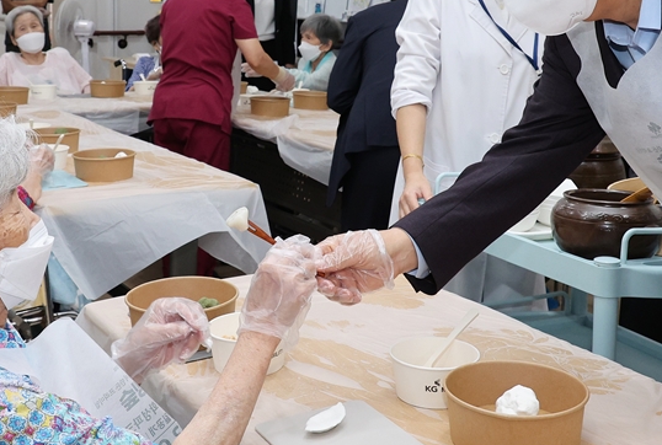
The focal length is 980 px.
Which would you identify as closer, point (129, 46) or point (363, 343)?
point (363, 343)

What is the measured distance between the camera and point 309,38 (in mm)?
5459

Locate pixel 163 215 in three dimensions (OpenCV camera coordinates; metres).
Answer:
(-0.49, -0.02, 2.95)

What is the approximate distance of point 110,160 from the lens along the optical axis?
10.2ft

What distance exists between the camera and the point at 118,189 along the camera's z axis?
300 centimetres

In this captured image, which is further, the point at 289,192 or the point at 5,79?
the point at 5,79

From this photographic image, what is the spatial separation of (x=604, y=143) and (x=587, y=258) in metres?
0.50

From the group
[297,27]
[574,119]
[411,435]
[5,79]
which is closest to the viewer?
[411,435]

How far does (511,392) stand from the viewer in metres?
1.29

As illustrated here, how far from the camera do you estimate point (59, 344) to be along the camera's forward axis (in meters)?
1.43

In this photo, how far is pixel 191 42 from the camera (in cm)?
424

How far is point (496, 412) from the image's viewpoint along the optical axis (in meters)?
1.21

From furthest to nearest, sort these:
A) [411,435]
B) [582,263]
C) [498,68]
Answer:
1. [498,68]
2. [582,263]
3. [411,435]

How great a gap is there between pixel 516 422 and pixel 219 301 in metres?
0.71

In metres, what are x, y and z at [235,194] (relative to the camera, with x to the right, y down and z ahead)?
(-0.29, -0.09, 3.06)

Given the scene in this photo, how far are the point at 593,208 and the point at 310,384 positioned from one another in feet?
2.36

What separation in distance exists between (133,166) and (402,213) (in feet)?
3.71

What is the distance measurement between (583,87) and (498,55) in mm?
1143

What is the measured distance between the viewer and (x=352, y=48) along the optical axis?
11.3 feet

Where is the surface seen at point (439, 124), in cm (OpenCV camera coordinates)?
(30, -27, 271)

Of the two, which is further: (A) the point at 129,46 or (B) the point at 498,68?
(A) the point at 129,46

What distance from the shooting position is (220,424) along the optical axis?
1.26 meters

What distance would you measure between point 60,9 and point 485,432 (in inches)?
312
